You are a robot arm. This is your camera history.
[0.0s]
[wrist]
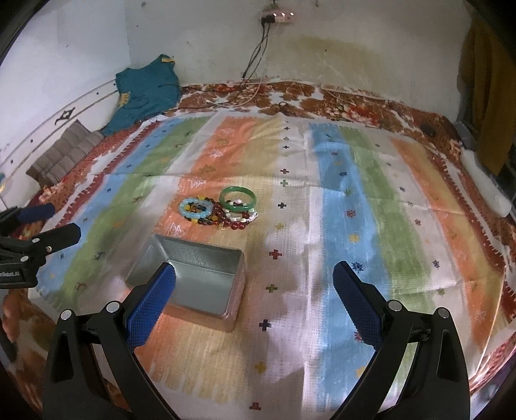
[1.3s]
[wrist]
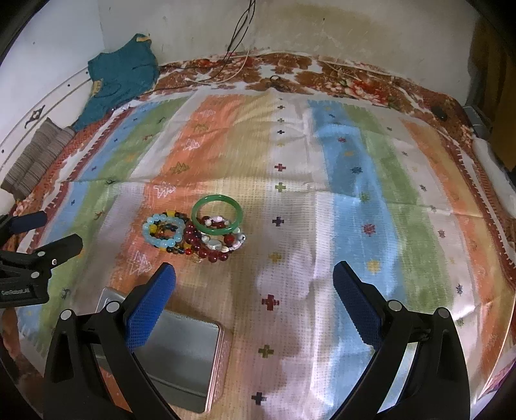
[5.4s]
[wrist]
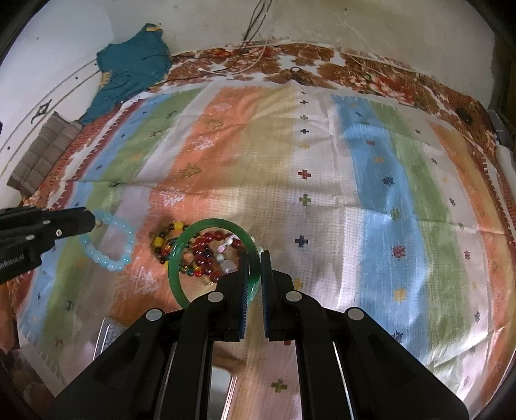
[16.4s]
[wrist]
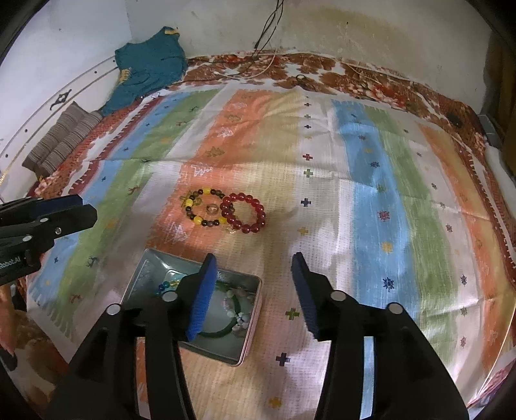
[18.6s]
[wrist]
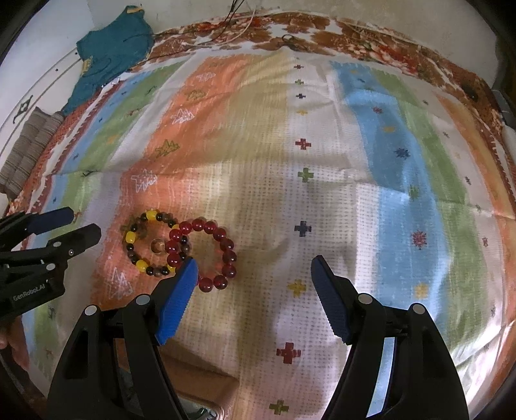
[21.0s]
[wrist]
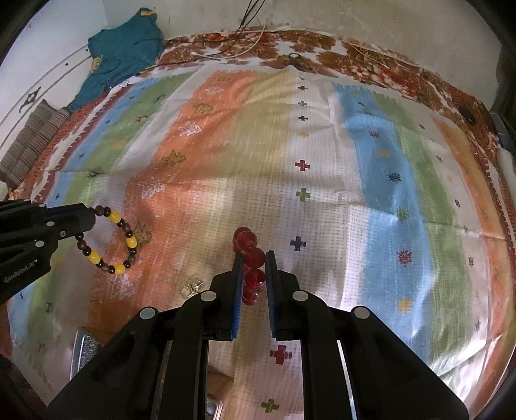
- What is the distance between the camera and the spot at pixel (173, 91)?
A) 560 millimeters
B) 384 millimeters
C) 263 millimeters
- B)
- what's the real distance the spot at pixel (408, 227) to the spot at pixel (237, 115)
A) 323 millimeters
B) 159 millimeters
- A)
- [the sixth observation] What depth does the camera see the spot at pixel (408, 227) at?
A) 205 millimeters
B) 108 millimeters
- A)
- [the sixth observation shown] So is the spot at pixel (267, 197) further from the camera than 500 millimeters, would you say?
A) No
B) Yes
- A)
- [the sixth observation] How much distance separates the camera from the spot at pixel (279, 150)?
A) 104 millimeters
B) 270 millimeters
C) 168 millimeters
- B)
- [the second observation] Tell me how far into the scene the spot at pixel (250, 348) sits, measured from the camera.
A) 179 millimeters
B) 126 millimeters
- A)
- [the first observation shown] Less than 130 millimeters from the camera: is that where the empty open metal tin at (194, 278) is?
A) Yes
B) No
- B)
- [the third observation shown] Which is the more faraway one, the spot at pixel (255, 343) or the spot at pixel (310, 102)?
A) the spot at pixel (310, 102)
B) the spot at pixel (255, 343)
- A)
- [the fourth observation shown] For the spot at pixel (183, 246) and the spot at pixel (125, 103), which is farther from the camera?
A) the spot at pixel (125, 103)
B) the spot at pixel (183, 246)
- A)
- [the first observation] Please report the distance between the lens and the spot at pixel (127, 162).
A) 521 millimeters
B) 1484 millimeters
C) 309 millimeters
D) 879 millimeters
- A)
